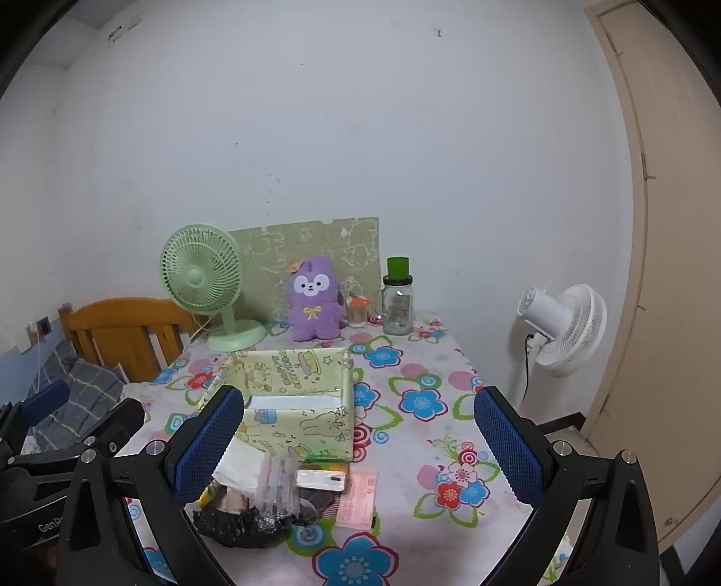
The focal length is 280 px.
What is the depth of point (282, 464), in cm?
28.7
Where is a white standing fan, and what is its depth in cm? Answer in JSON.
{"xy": [563, 329], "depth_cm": 62.3}
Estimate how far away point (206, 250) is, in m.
0.523
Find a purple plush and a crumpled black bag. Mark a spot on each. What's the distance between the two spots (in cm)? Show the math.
Purple plush: pixel (314, 298), depth ≈ 67.7 cm
Crumpled black bag: pixel (237, 528), depth ≈ 19.8 cm
Gap in the image plane ≈ 25.2 cm
Depth gap = 67.7 − 19.8 = 47.9 cm
Total distance = √(gap in the image plane² + depth gap²) = √(25.2² + 47.9²) = 54.1 cm
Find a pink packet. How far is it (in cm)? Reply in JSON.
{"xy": [358, 498], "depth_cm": 26.7}
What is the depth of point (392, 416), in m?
0.412
